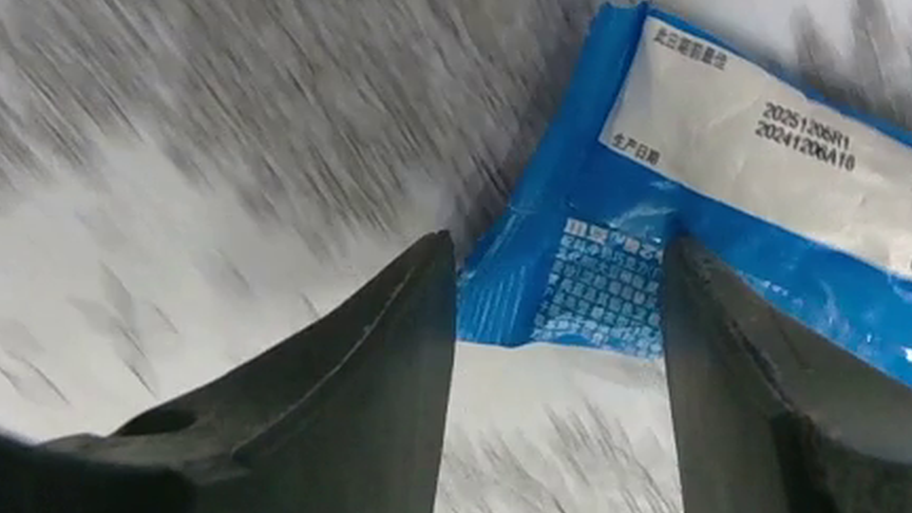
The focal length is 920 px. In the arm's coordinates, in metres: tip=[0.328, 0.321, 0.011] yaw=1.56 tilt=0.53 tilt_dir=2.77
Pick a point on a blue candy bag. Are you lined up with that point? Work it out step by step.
Blue candy bag: at (904, 248)
Going straight down, the gripper lands at: (555, 251)
Error right in the image ≈ 0.058 m
Error up in the image ≈ -0.002 m
Image right, in the arm's axes = (cos(yaw), sin(yaw)) = (cos(1.56), sin(1.56)) = (0.011, 1.000)
Image up, in the arm's axes = (-sin(yaw), cos(yaw)) = (-1.000, 0.011)
Move = error right × image right + error up × image up = 0.058 × (0.011, 1.000) + (-0.002) × (-1.000, 0.011) = (0.003, 0.058) m
Target = tip + move = (0.328, 0.321) + (0.003, 0.058) = (0.331, 0.379) m
Distance to move = √(0.003² + 0.058²) = 0.058 m
Lined up (within 0.02 m)? 0.058 ≥ 0.02, so no
